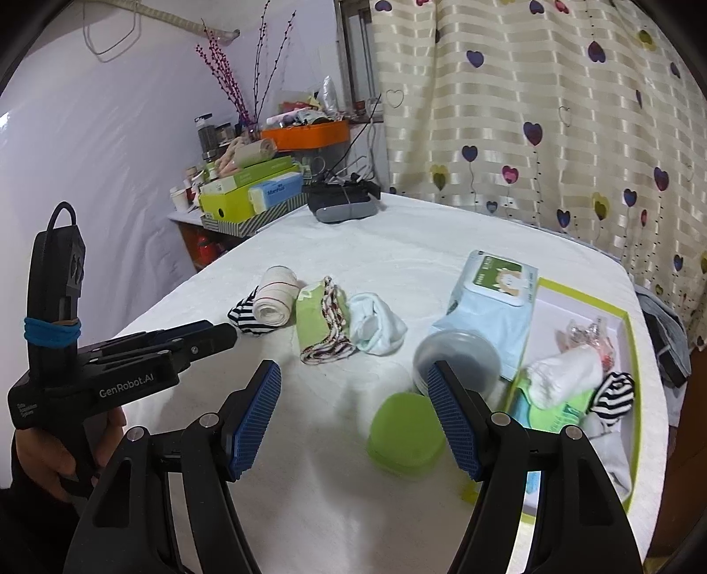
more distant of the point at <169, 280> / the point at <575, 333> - The point at <169, 280>
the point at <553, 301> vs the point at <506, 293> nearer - The point at <506, 293>
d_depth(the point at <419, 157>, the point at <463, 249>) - 9in
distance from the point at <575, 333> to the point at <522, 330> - 3in
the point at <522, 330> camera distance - 8in
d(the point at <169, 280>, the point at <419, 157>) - 45in
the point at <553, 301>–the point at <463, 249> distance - 7in
